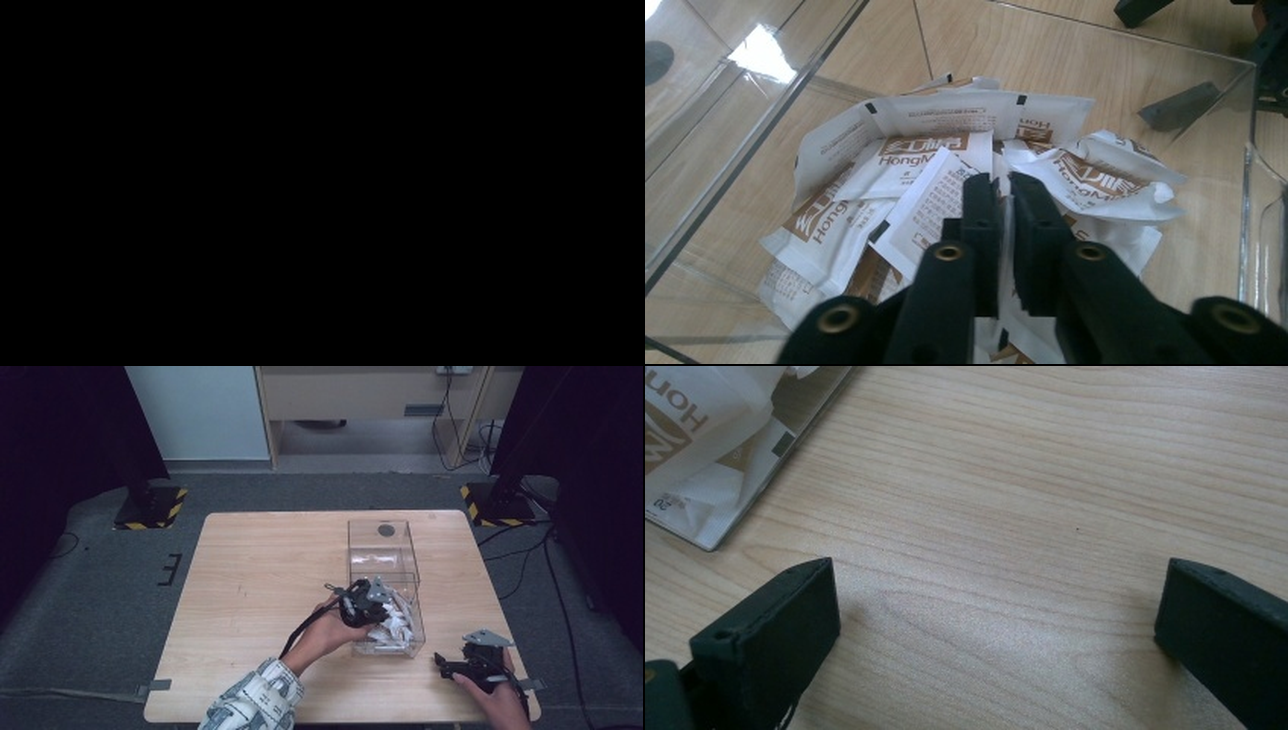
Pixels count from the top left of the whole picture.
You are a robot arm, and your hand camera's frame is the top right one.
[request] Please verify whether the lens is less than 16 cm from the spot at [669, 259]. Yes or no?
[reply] yes
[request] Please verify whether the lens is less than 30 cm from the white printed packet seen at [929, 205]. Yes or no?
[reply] yes
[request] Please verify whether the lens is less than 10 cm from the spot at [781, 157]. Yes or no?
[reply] no
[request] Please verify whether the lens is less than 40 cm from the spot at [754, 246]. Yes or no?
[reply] yes
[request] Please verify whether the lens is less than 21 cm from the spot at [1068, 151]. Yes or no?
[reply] yes
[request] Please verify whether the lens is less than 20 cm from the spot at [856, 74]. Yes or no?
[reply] no
